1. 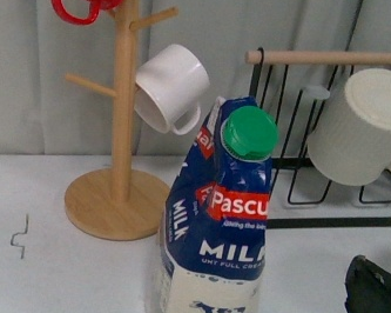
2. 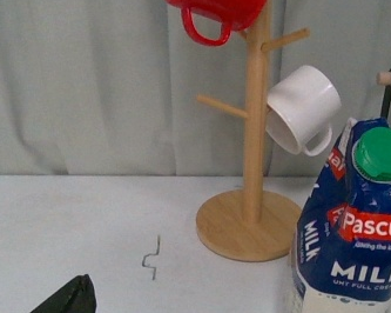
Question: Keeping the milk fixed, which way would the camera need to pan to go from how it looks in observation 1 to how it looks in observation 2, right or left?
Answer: Left

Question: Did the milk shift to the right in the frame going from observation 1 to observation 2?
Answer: Yes

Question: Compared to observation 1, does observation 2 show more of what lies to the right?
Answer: No

